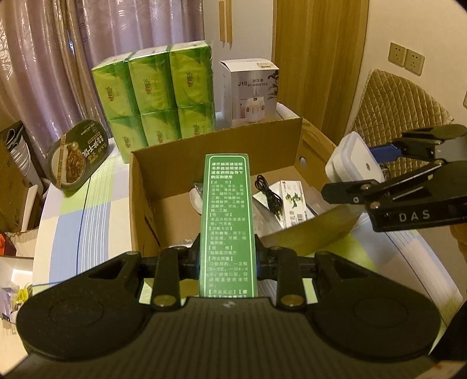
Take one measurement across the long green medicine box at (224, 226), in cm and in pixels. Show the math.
Actual size ≈ 2.9 cm
Edges: (201, 227), (253, 225)
Size in pixels = √((253 − 201)² + (227 − 225)²) = 52 px
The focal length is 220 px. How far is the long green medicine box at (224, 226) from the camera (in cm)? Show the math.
Distance from the camera = focal length × actual size ÷ size in pixels = 220 × 2.9 ÷ 52 = 12.3 cm
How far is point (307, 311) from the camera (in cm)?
5.6
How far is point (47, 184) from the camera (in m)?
1.21
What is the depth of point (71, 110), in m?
1.09
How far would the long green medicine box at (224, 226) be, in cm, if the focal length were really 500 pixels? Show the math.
Distance from the camera = focal length × actual size ÷ size in pixels = 500 × 2.9 ÷ 52 = 27.9 cm
